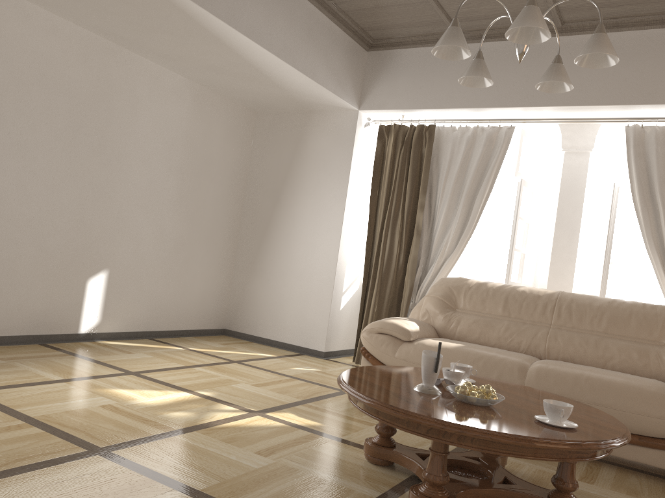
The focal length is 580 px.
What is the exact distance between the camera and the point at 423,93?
499cm

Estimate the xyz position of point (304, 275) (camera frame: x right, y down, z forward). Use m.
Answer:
(-0.27, 0.25, 5.43)

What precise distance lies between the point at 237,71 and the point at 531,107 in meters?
2.36

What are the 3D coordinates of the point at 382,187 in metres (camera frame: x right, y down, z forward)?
(0.46, -0.56, 5.23)

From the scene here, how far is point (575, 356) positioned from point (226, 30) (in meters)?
3.07

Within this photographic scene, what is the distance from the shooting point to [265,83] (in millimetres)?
4899

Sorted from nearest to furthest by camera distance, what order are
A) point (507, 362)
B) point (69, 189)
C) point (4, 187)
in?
point (507, 362) → point (4, 187) → point (69, 189)

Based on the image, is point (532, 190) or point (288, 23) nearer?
point (288, 23)

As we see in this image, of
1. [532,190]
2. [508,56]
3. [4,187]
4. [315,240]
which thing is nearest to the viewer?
[4,187]

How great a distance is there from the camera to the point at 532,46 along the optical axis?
4.56 metres

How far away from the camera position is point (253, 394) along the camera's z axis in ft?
11.5

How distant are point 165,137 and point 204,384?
2.33 metres

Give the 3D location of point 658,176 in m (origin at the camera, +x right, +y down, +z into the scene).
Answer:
(2.35, -0.53, 4.16)

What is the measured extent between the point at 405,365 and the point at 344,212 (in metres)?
2.07

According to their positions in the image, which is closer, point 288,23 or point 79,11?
point 79,11

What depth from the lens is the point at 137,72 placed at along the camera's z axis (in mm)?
4615

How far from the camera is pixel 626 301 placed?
367cm

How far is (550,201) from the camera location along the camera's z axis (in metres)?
5.24

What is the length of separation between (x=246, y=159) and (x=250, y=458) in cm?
393

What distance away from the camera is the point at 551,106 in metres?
4.44

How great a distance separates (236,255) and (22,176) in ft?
7.64

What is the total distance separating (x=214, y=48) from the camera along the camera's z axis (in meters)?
4.22

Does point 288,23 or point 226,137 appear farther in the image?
point 226,137
